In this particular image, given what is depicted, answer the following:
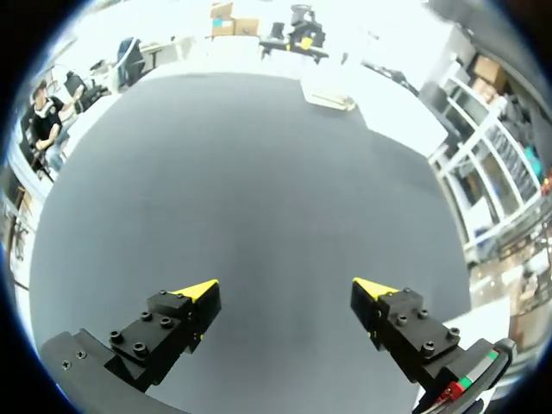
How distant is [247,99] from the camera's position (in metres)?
0.446

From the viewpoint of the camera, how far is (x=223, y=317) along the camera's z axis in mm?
200

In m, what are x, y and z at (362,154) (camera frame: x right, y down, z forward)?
(0.198, -0.152, 0.420)

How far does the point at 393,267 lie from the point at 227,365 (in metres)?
0.313

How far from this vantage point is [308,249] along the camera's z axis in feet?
0.889

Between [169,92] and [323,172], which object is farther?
[169,92]

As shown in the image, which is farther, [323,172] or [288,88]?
[288,88]

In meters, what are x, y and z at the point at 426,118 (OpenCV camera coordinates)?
(0.472, -0.321, 0.411)

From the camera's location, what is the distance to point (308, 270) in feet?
0.837

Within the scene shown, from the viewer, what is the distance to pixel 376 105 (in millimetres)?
450

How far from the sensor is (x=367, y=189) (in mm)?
362

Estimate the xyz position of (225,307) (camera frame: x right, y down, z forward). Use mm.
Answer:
(-77, 120, 207)

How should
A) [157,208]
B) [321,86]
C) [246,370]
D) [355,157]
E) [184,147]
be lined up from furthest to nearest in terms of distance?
1. [321,86]
2. [355,157]
3. [184,147]
4. [157,208]
5. [246,370]

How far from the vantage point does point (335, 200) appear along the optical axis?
0.327 m

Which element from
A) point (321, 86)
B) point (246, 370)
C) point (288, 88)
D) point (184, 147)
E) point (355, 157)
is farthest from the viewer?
point (288, 88)

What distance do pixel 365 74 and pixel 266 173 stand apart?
0.642 metres

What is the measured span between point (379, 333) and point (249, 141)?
0.380m

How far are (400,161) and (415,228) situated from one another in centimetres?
23.0

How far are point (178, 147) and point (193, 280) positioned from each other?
267mm

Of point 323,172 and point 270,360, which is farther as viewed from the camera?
point 323,172

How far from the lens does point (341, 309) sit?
0.772 ft

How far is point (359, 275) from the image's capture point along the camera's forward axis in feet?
0.873

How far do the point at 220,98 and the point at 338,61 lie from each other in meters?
2.107
